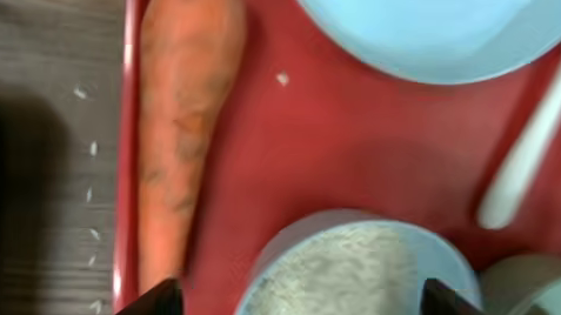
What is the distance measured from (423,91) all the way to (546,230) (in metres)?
0.129

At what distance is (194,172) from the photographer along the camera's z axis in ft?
0.539

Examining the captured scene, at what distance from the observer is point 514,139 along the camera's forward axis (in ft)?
0.688

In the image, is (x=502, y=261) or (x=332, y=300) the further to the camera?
(x=502, y=261)

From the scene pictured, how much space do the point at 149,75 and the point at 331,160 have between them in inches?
3.78

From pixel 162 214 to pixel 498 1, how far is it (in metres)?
0.193

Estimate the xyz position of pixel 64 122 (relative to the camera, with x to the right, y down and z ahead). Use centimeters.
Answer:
(-9.7, -1.5, 17.7)

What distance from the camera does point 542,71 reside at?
0.653 ft

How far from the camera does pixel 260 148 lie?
0.625ft

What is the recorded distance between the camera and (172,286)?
0.090 metres

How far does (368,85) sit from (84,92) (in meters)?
0.133

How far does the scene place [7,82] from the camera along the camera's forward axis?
0.170 meters

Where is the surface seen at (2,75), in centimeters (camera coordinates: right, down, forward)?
(-11.8, -3.5, 16.9)

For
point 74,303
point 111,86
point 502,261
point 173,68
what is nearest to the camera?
point 173,68

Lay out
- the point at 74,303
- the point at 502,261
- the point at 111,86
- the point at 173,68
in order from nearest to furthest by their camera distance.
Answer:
the point at 173,68
the point at 111,86
the point at 74,303
the point at 502,261

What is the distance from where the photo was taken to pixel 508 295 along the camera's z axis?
0.665 feet

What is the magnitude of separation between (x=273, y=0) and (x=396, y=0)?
0.195ft

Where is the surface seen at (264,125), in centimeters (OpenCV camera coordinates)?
(-0.8, -1.6, 18.8)

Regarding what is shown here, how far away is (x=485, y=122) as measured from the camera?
0.205 metres

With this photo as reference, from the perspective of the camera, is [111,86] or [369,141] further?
[369,141]

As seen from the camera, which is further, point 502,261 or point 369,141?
point 502,261

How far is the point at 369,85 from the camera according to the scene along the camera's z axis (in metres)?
0.191

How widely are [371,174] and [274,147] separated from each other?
0.054 metres
